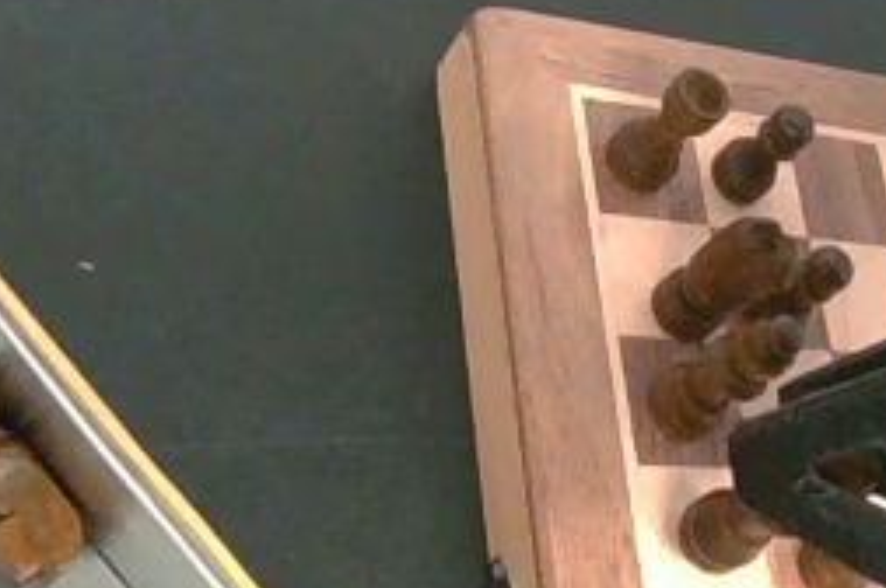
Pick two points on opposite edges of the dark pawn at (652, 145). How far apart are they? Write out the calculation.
Actual size ≈ 3.2 cm
Edge pixels: (618, 180), (717, 81)
Size in pixels = √((717 - 618)² + (180 - 81)²) = 140 px
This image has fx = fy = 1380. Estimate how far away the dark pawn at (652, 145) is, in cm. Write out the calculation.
Depth = focal length × actual size / size in pixels = 1380 × 3.2 / 140 = 31.5 cm
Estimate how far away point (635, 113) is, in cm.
33.1
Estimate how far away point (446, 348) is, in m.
0.315
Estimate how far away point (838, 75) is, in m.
0.367
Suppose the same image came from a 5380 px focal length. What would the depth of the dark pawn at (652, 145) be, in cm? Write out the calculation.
Depth = focal length × actual size / size in pixels = 5380 × 3.2 / 140 = 123.0 cm
